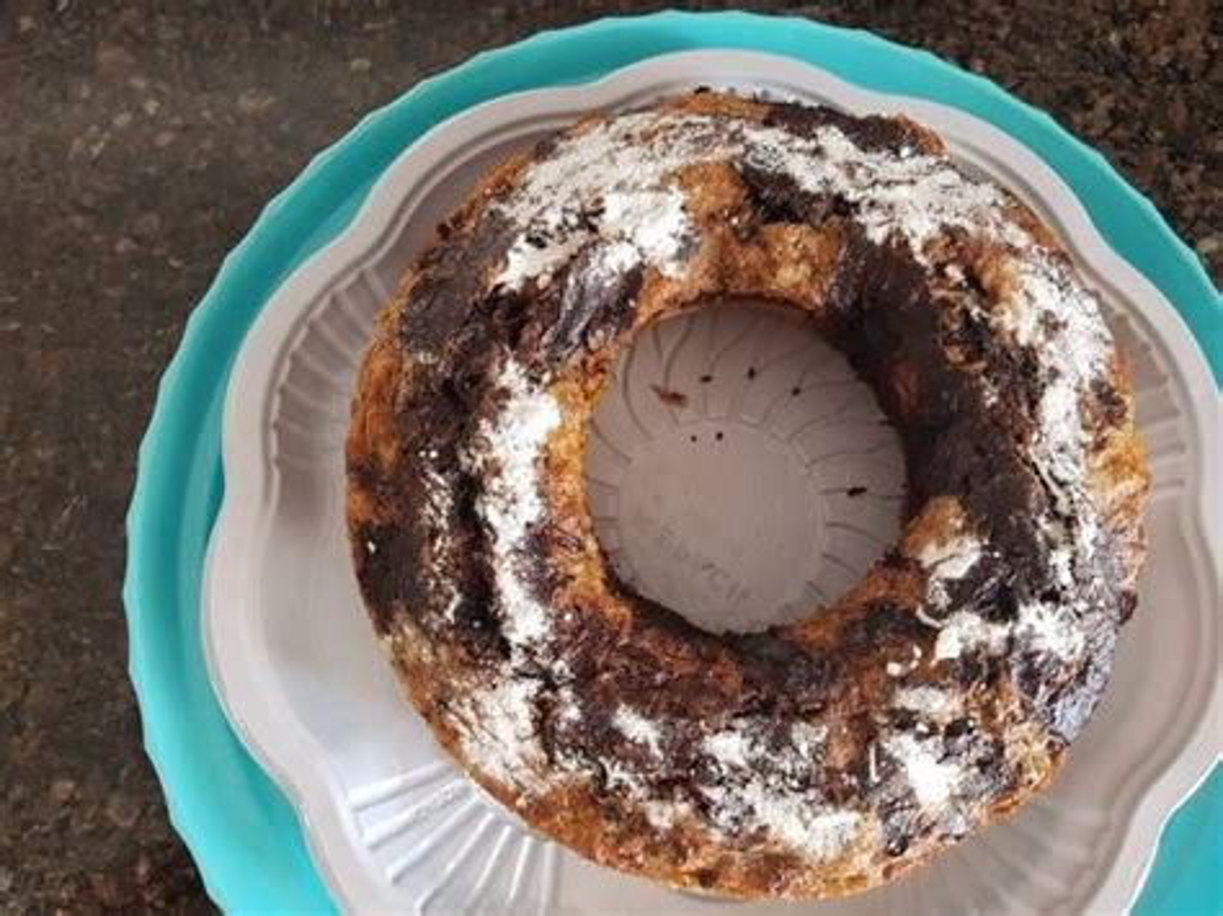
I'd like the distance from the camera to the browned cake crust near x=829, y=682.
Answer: Close to 28.9 in.
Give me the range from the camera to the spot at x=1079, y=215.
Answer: Close to 32.1 in.
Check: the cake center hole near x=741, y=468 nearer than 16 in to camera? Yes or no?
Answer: no
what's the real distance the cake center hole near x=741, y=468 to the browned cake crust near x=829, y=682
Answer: It comes to 3.6 in.
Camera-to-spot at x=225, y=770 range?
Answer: Around 31.4 in.
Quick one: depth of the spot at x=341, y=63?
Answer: Looks like 35.0 in.
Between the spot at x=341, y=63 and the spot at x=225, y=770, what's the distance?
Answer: I'd say 9.6 in.
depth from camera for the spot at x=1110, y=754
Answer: The depth is 31.5 in.
